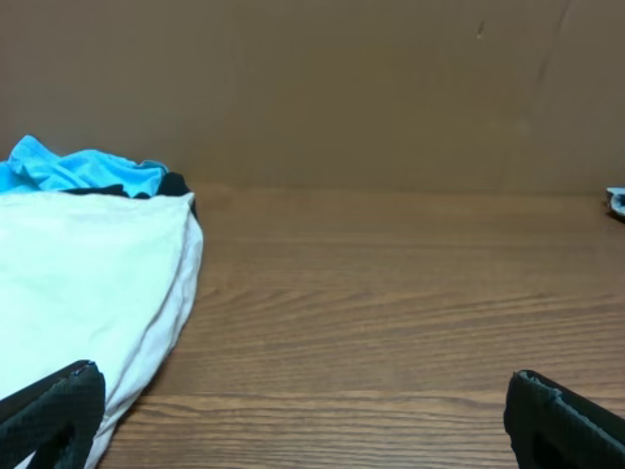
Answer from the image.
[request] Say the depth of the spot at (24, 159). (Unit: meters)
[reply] 0.516
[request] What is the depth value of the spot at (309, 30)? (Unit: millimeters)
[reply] 508
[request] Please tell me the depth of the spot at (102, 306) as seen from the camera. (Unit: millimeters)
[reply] 298
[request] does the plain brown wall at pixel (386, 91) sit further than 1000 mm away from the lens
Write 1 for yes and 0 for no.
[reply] 0
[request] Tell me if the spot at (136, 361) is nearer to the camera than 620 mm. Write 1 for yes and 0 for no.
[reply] 1
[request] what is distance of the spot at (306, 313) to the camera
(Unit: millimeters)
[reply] 378
